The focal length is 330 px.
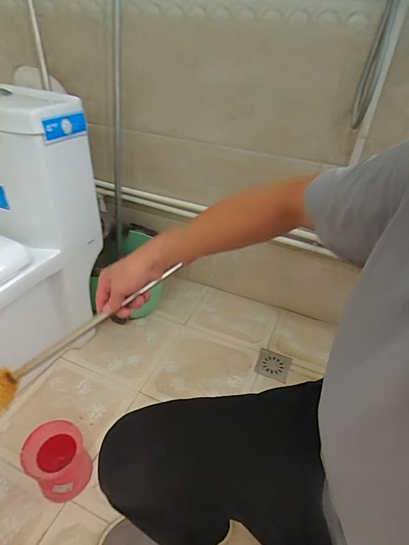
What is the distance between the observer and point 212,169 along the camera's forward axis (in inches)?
40.86

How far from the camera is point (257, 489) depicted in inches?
17.06

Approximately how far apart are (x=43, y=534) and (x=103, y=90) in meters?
1.168

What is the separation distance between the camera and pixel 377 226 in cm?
32.6

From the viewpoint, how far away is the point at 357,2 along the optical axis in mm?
702

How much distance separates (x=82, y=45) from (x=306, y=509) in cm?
128.9

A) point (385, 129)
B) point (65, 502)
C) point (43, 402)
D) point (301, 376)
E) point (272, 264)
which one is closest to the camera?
point (65, 502)

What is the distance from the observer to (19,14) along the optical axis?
879 millimetres

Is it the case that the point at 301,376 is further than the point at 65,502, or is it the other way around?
the point at 301,376

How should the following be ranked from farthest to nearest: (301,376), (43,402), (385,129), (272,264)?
(272,264) > (301,376) > (43,402) > (385,129)

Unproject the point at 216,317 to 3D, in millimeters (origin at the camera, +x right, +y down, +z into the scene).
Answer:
(45, 172, 1233)

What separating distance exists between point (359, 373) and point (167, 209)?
99.4cm

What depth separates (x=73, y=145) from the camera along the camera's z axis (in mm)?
753

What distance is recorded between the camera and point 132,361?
1.046m

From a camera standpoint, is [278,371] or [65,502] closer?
[65,502]

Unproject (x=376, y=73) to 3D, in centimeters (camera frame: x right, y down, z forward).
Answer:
(37.8, -43.7, 71.6)

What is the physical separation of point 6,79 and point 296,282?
1.111 metres

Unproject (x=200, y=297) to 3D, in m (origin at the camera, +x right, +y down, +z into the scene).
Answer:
(-0.015, 0.100, 1.317)

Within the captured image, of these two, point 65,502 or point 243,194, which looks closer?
point 243,194

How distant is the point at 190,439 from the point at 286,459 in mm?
132

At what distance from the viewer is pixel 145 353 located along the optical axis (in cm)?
107.6

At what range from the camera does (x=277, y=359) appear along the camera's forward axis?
1086 mm

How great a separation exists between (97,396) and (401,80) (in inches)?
44.23
